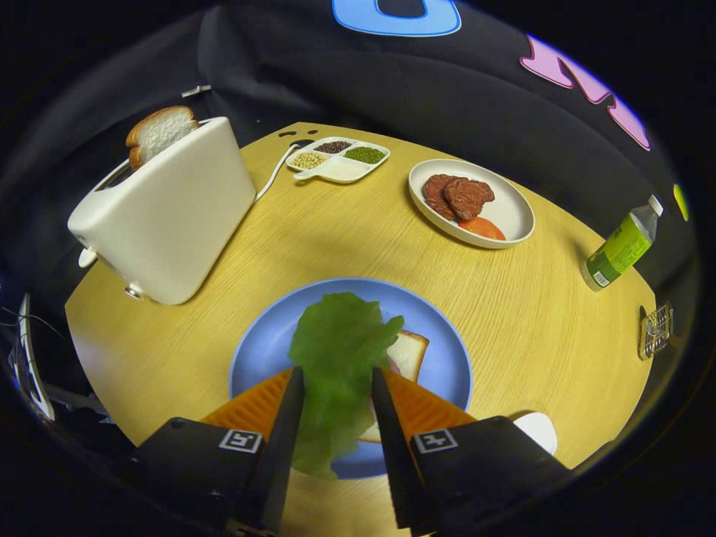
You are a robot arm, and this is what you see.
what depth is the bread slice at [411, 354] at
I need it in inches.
7.1

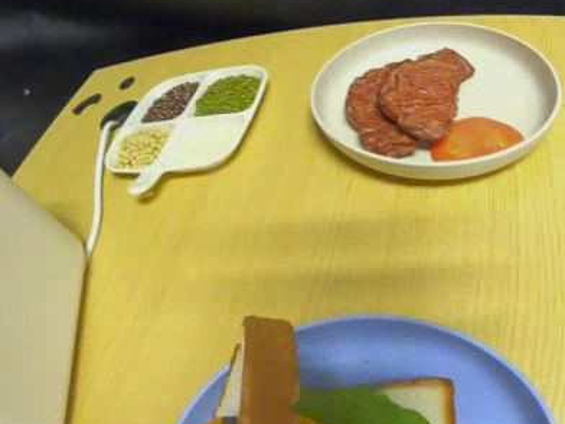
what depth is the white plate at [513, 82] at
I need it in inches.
14.0

